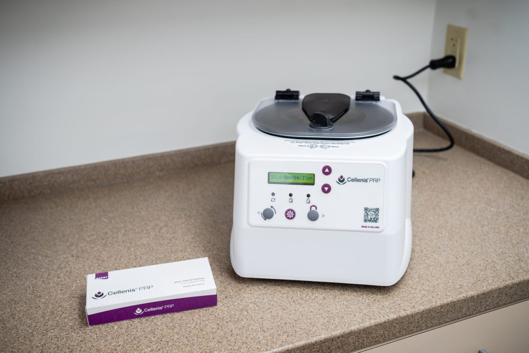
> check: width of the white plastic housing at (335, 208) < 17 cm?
No
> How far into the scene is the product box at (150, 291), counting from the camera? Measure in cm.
101.8 cm
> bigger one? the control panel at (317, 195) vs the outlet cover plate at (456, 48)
The control panel
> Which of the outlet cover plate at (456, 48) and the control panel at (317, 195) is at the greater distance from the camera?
The outlet cover plate
